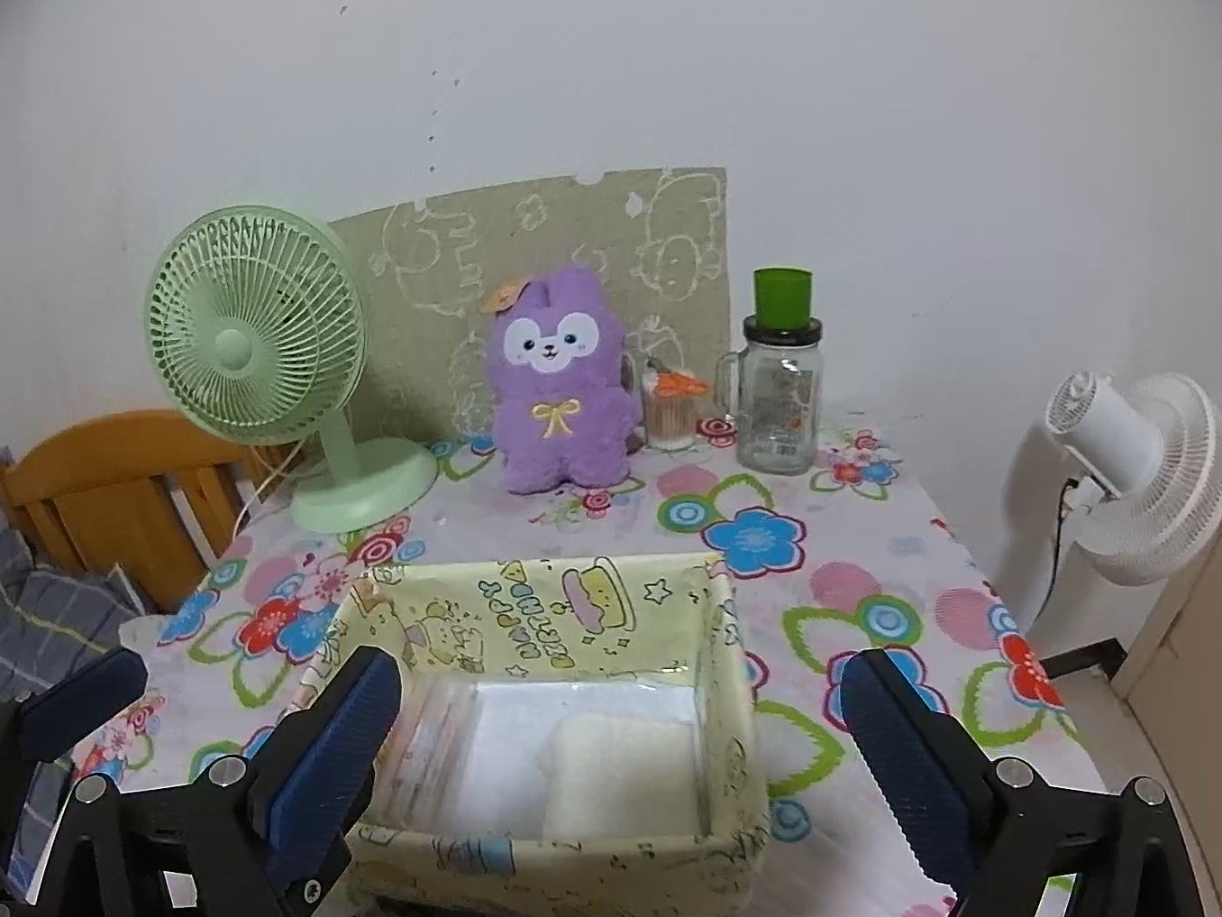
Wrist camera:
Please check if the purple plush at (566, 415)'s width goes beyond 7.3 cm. yes
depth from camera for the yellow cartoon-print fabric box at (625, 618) 285 mm
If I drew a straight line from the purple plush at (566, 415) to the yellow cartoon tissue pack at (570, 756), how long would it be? 318 mm
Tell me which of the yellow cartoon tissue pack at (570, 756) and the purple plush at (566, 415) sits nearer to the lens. the yellow cartoon tissue pack
